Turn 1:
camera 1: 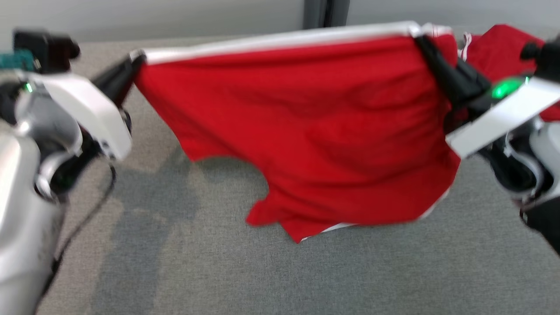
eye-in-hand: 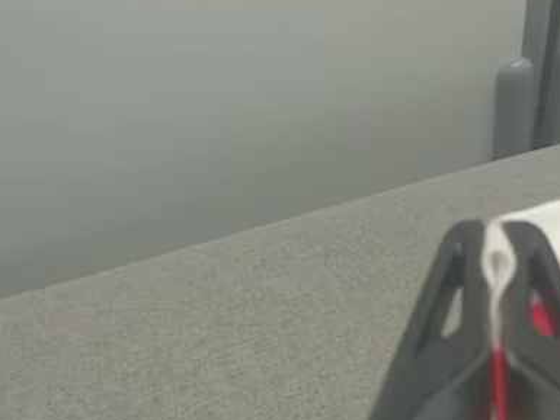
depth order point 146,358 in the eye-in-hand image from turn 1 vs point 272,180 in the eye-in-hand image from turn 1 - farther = Point 272,180 in the eye-in-hand image from turn 1
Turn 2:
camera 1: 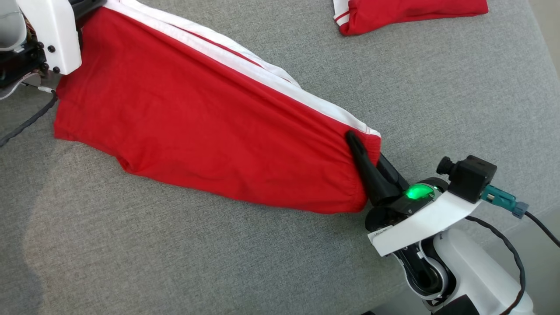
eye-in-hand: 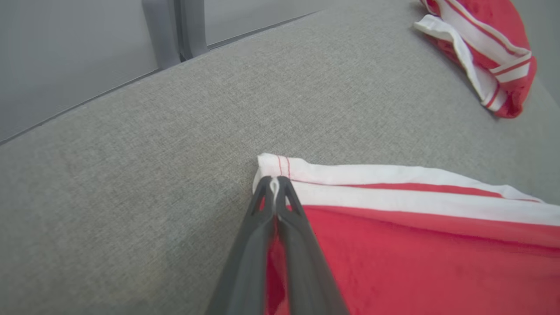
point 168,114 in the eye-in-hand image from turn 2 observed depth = 0.131m
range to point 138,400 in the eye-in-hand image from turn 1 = 0.348m
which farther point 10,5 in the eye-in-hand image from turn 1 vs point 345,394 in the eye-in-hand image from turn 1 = Point 10,5 in the eye-in-hand image from turn 1
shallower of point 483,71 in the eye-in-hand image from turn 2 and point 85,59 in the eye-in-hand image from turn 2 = Point 483,71 in the eye-in-hand image from turn 2
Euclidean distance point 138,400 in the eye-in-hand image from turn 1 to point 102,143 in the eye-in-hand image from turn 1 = 0.318m
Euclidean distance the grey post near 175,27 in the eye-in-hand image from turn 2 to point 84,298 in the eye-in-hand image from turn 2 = 0.433m
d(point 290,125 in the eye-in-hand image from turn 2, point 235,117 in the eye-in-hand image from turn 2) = 0.037m
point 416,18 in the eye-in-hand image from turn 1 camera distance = 0.605m
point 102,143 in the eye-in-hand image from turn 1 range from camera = 0.626m
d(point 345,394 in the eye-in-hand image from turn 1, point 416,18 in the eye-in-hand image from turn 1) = 0.380m
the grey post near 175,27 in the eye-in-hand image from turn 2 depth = 0.388m
